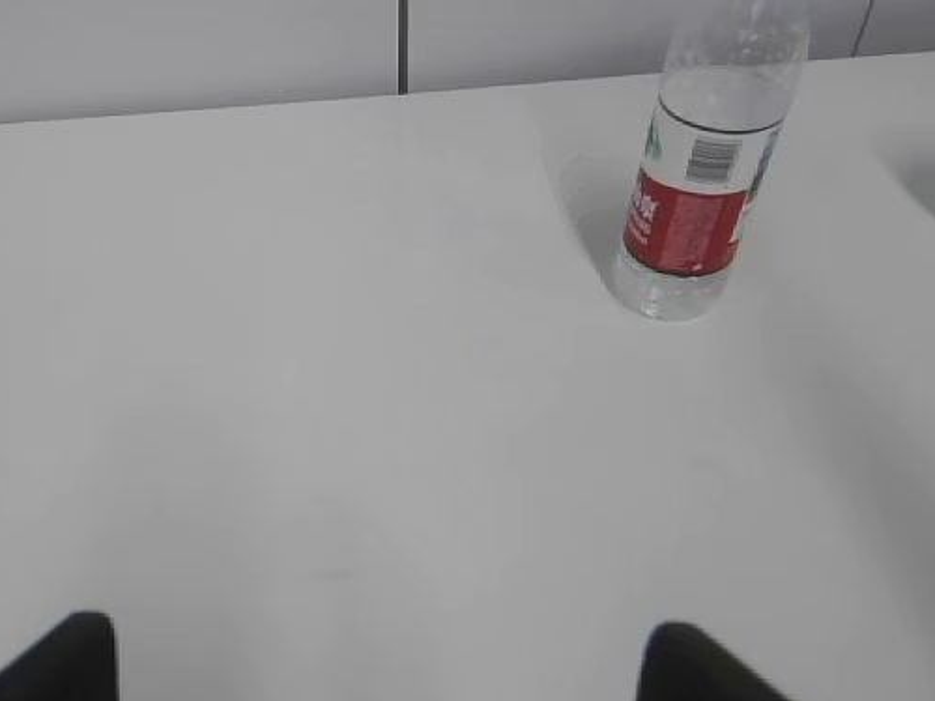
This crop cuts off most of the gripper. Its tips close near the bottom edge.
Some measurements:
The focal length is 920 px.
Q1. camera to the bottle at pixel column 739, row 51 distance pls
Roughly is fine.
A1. Somewhere near 41 cm.

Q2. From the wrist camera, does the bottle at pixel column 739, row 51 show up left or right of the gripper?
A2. I'm going with right.

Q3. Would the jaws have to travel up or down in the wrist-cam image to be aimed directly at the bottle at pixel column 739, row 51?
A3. Move up in the image.

